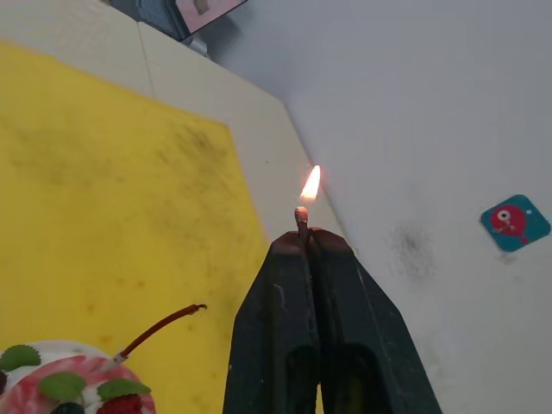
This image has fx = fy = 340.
Point 203,191 is farther from the camera than the burning match at 303,216 by 31.7 cm.
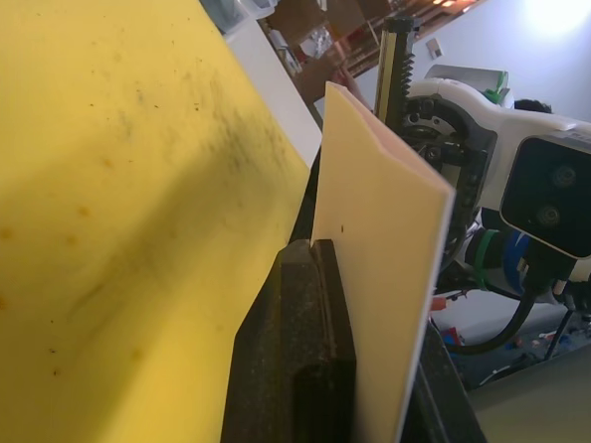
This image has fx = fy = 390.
Point 108,146 is farther from the camera than point 30,218 by 5.0 cm.
